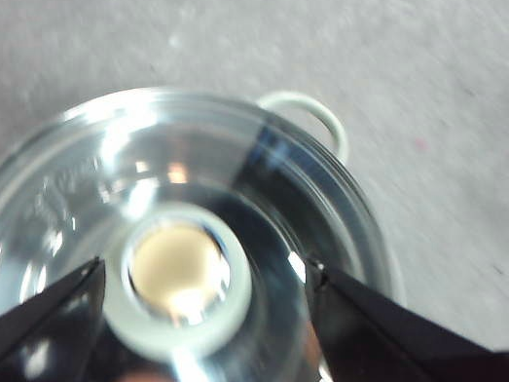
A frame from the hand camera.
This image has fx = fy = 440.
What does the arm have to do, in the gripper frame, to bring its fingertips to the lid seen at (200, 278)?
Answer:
0.002 meters left, 0.031 meters down and 0.044 meters forward
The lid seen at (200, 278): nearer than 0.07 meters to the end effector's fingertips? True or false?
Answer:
True
